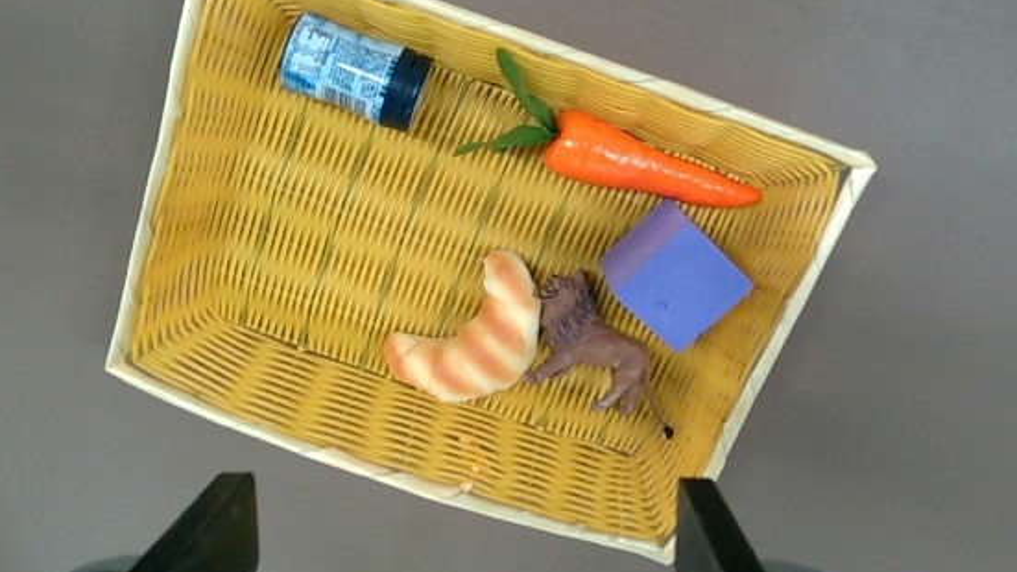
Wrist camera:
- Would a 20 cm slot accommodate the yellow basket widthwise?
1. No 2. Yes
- 1.
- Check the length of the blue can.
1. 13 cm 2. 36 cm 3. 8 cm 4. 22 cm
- 3.
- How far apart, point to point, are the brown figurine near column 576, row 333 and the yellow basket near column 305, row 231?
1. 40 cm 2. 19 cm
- 2.
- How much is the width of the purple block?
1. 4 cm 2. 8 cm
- 2.
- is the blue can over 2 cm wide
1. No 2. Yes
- 2.
